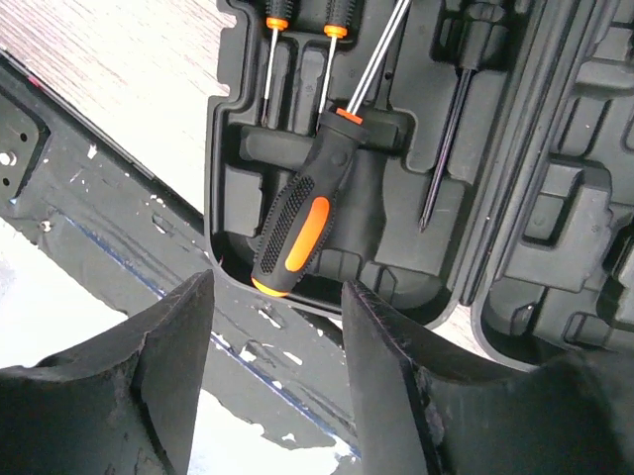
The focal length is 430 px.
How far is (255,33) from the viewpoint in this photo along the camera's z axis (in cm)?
20.5

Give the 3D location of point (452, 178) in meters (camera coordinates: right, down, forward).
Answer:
(0.067, -0.029, 0.219)

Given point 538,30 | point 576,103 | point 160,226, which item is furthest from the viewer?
point 160,226

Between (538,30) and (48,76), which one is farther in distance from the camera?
(48,76)

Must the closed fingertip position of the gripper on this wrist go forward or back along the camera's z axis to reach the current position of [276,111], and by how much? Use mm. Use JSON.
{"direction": "forward", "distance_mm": 72}

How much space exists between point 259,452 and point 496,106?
290 mm

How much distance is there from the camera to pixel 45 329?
33.6 centimetres

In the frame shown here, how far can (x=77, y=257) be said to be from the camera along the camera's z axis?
1.003 ft

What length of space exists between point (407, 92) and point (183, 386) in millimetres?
167

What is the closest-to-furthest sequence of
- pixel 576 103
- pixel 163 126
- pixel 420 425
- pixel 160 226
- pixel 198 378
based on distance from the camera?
1. pixel 420 425
2. pixel 198 378
3. pixel 576 103
4. pixel 163 126
5. pixel 160 226

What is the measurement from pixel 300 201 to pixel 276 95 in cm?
5.6

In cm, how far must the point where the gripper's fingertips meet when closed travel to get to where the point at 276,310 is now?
14.4

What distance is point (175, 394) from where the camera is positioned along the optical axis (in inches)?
3.77

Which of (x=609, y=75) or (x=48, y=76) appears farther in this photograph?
(x=48, y=76)

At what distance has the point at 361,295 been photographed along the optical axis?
0.126 metres

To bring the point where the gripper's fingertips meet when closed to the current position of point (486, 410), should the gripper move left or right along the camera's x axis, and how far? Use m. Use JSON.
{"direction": "right", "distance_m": 0.033}

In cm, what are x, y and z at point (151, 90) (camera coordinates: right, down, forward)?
(-10.3, -9.1, 25.8)

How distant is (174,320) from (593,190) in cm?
19.4

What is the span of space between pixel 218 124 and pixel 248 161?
0.029 meters

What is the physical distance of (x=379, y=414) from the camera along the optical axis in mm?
88

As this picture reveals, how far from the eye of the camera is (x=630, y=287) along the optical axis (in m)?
0.213

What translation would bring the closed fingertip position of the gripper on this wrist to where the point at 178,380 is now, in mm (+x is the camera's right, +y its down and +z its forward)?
(-18, 16, -51)

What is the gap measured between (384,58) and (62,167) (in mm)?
228

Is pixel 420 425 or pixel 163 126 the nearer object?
pixel 420 425

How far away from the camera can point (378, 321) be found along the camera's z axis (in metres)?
0.104

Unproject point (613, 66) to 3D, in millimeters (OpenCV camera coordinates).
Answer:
(127, -73, 192)

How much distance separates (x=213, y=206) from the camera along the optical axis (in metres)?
0.239
